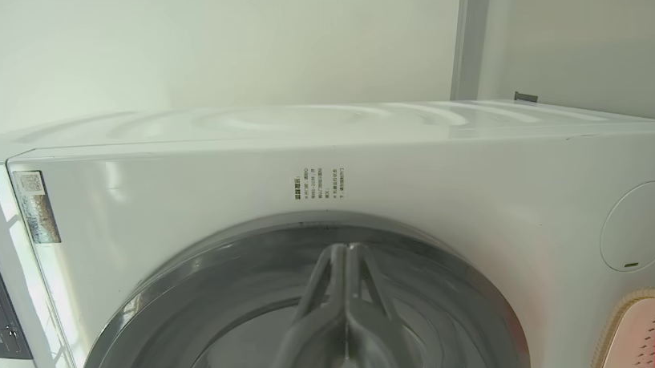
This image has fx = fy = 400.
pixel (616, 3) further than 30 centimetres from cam yes
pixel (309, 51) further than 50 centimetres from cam yes
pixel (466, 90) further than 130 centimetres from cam no
